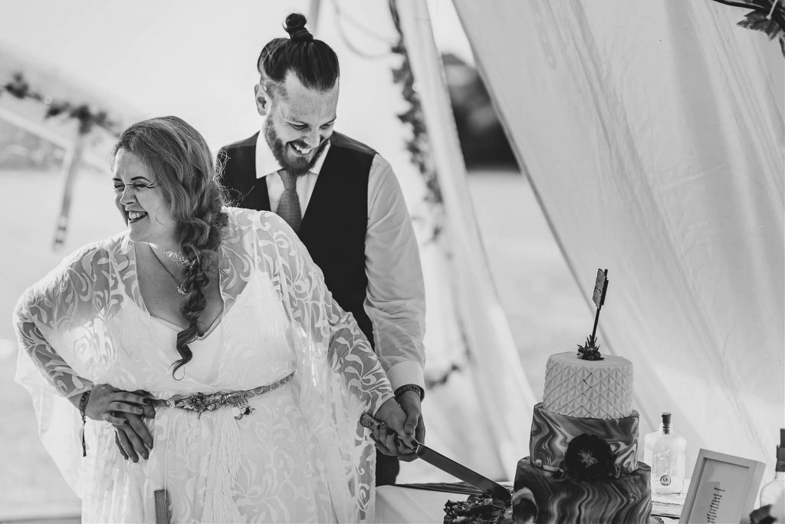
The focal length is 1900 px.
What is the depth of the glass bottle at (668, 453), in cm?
392.1
